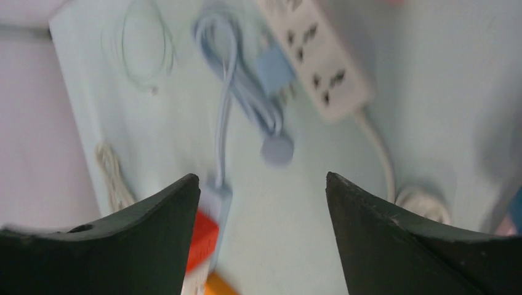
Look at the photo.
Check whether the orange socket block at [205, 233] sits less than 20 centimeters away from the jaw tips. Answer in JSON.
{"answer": false}
